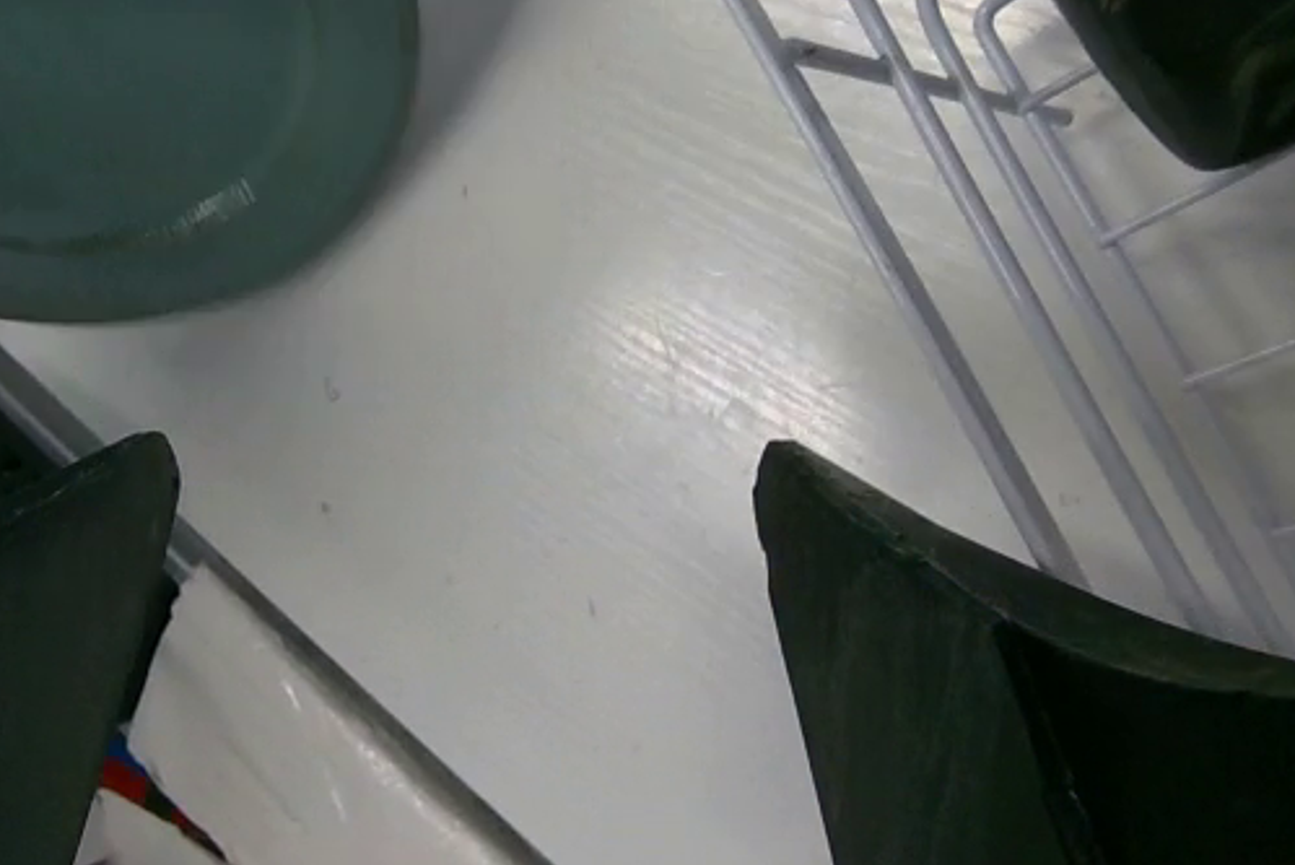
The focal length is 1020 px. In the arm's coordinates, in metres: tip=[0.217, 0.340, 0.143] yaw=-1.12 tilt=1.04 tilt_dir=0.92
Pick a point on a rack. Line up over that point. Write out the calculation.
Rack: pixel (1156, 393)
Where the gripper would land: (790, 411)
Offset right in the image: about 0.075 m
Offset up in the image: about 0.007 m
Image right, in the arm's axes = (cos(yaw), sin(yaw)) = (cos(-1.12), sin(-1.12)) = (0.436, -0.900)
Image up, in the arm's axes = (-sin(yaw), cos(yaw)) = (0.900, 0.436)
Move = offset right * image right + offset up * image up = 0.075 * (0.436, -0.900) + 0.007 * (0.900, 0.436) = (0.039, -0.064) m
New position = tip + move = (0.217, 0.340) + (0.039, -0.064) = (0.256, 0.276) m
Distance to move = sqrt(0.039^2 + (-0.064)^2) = 0.075 m
Already lined up (within 0.02 m)? 0.075 >= 0.02, so no
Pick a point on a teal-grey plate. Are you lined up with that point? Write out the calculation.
Teal-grey plate: pixel (29, 3)
Where the gripper would land: (790, 411)
Offset right in the image: about -0.144 m
Offset up in the image: about 0.097 m
Image right, in the arm's axes = (cos(yaw), sin(yaw)) = (cos(-1.12), sin(-1.12)) = (0.436, -0.900)
Image up, in the arm's axes = (-sin(yaw), cos(yaw)) = (0.900, 0.436)
Move = offset right * image right + offset up * image up = -0.144 * (0.436, -0.900) + 0.097 * (0.900, 0.436) = (0.025, 0.172) m
New position = tip + move = (0.217, 0.340) + (0.025, 0.172) = (0.242, 0.512) m
Distance to move = sqrt(0.025^2 + 0.172^2) = 0.174 m
Lined up (within 0.02 m)? 0.174 >= 0.02, so no
